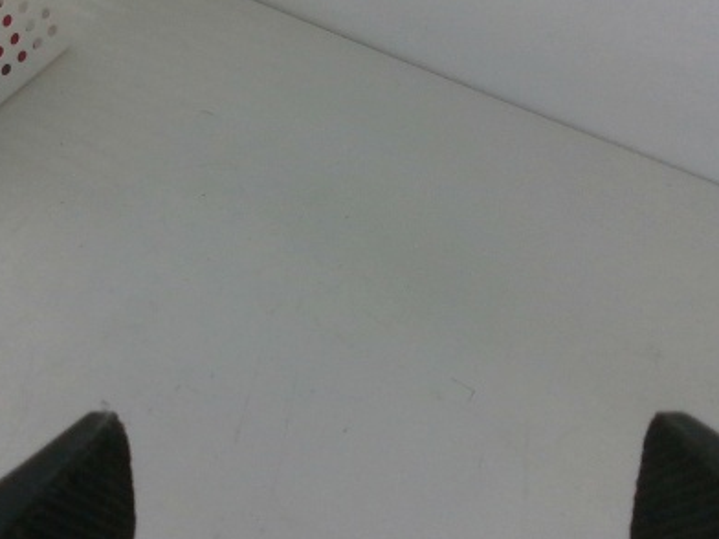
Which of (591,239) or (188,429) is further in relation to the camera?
(591,239)

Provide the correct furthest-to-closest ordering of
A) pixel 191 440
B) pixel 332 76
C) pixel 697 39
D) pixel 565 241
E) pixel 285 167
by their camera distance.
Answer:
pixel 332 76
pixel 285 167
pixel 565 241
pixel 697 39
pixel 191 440

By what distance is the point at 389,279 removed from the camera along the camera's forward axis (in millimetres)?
497

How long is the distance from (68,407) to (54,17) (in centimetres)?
29.7

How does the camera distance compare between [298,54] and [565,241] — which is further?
[298,54]

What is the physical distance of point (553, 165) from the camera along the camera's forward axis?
55.1 centimetres

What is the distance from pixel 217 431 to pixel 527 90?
30.9 cm

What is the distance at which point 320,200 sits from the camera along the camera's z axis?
532 millimetres

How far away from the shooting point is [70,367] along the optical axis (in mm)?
461

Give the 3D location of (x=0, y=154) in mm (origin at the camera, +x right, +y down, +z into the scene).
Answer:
(-242, -78, 553)

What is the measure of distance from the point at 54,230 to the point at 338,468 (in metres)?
0.238

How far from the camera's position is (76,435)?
0.106 meters

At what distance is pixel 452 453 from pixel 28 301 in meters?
0.261

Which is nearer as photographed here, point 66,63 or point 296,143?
point 296,143

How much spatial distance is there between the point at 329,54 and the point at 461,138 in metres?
0.126

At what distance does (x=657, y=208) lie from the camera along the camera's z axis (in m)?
0.531

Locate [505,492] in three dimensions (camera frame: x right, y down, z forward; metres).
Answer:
(0.073, 0.112, 0.423)

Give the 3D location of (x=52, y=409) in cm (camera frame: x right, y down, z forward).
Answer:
(-16.7, 7.6, 44.6)

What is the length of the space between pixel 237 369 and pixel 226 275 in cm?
6.5

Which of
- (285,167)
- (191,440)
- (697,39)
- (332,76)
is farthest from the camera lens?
(332,76)

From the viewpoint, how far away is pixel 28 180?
1.771 feet

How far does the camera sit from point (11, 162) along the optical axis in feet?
1.799

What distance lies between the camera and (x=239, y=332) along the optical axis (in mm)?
475
